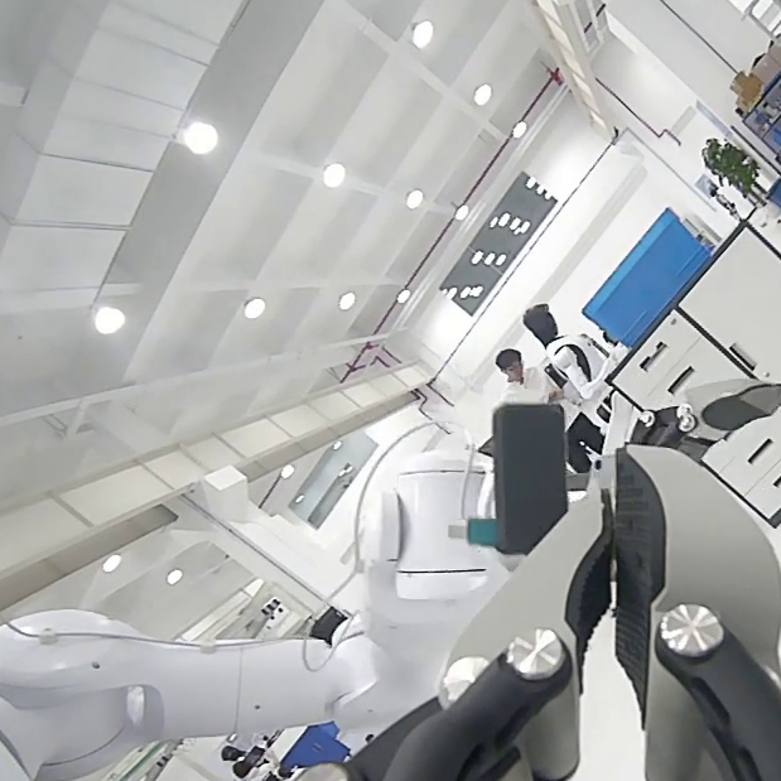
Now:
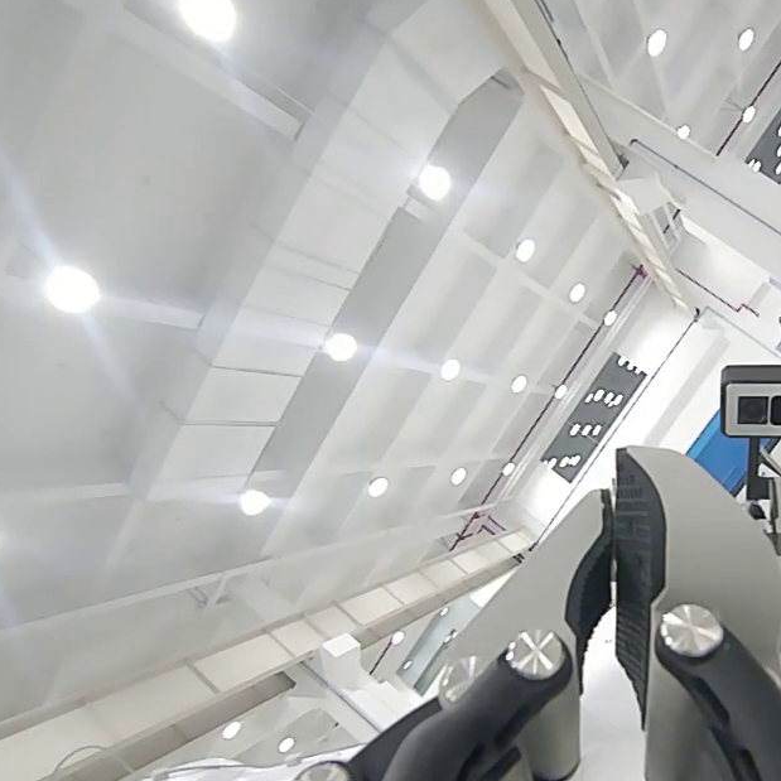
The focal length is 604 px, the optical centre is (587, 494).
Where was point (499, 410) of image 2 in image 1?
[391, 228]
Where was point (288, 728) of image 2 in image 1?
[174, 560]
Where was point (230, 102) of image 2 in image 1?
out of view
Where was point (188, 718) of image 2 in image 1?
[61, 552]
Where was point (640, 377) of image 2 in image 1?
[550, 204]
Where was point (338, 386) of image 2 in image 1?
[199, 186]
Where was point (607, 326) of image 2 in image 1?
[516, 139]
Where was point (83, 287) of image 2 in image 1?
out of view
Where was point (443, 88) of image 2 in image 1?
out of view
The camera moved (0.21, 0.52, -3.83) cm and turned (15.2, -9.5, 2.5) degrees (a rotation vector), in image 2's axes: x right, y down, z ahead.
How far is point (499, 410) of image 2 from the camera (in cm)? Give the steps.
In image 1: (391, 228)
Lens distortion: small
With the camera's turn undone = (391, 228) rotated by (-15.2, 9.5, -2.5) degrees = (500, 415)
Shift in y = 415 - 410 = 5 px, too small to triangulate
Depth: about 640.0 cm
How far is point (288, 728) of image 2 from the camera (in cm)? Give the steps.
In image 1: (174, 560)
Lens distortion: too large to triangulate
Depth: about 552.9 cm
